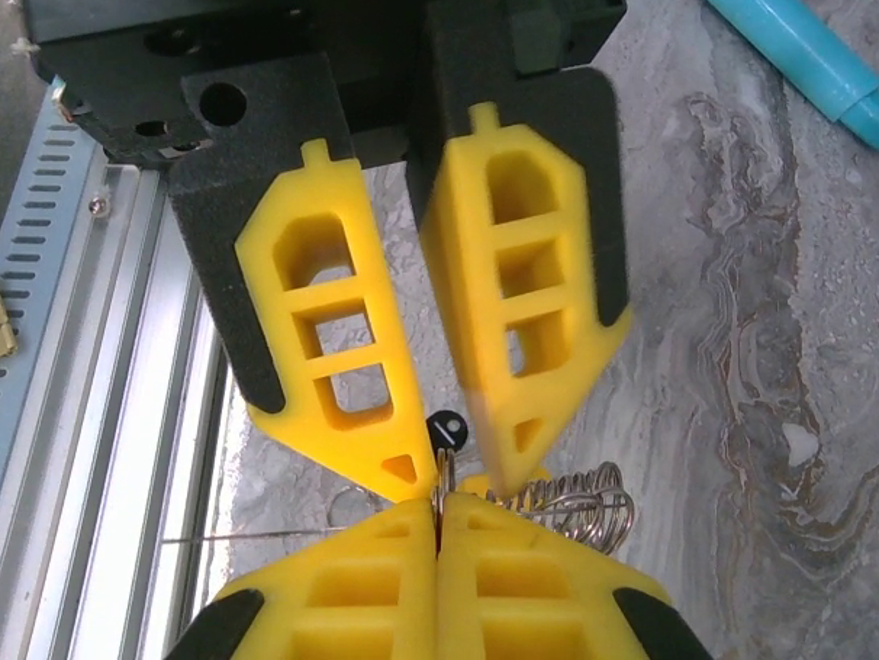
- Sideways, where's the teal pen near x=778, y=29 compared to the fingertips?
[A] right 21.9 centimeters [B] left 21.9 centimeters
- A
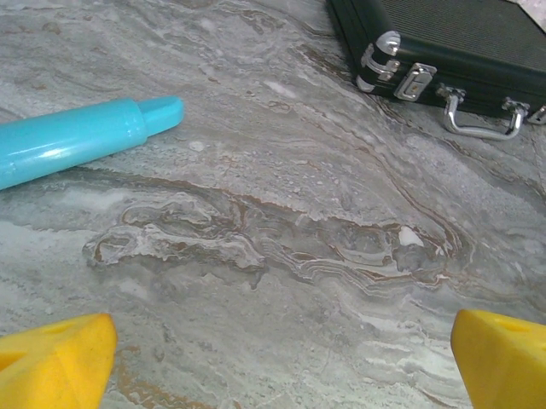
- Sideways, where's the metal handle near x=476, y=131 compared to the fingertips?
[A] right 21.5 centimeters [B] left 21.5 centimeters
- A
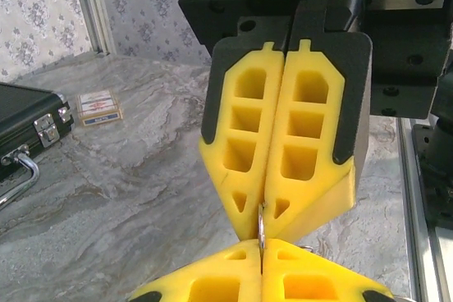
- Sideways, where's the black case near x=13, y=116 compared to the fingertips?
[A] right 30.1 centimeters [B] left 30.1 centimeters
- B
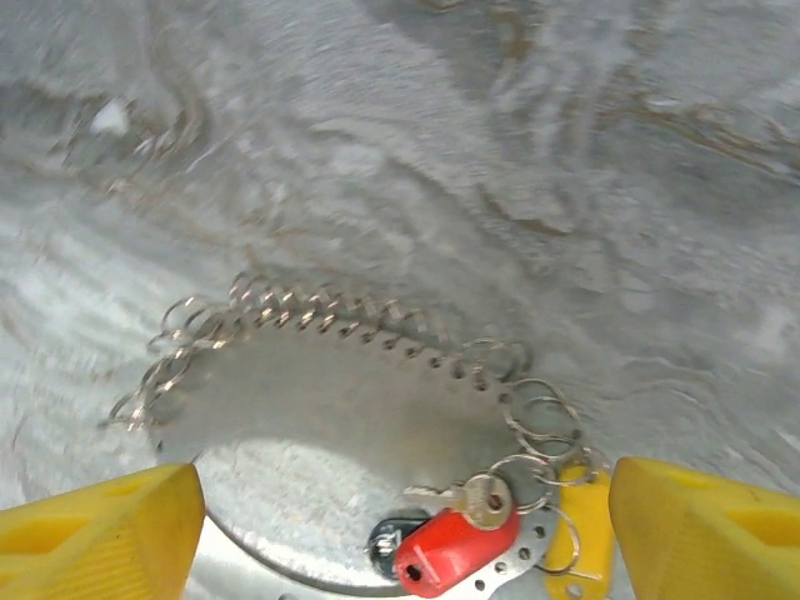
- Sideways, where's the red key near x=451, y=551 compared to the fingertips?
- Right 1.6 centimeters.
